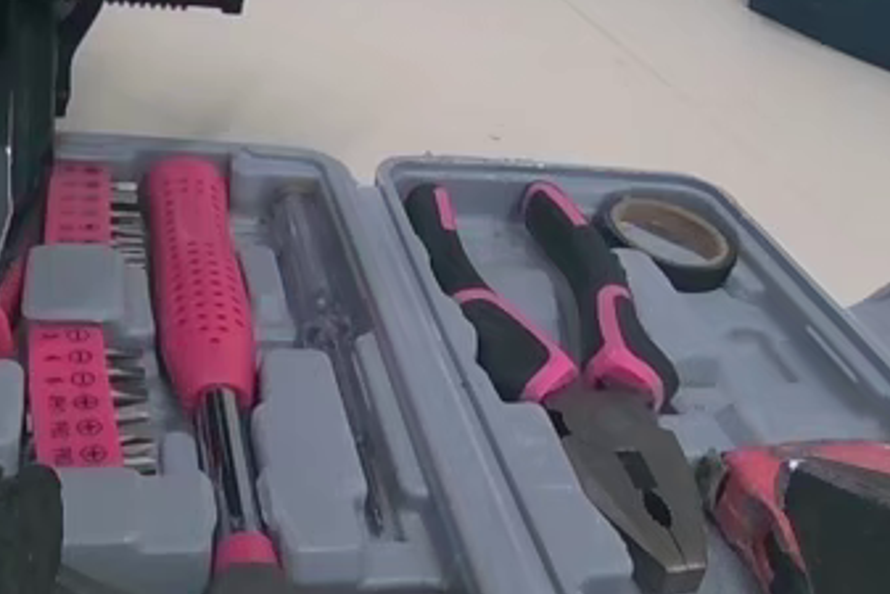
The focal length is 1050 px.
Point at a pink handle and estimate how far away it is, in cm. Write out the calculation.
Location: (207, 336)
Edges: (153, 288), (240, 279)
Size in the image = sqrt((240 - 153)**2 + (288 - 279)**2) = 87 px
Real size ~ 2.0 cm
Distance = focal length * real size / size in the image = 1050 * 2.0 / 87 = 24.1 cm
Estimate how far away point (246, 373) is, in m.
0.227
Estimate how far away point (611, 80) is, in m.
0.470
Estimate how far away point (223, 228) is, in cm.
26.7
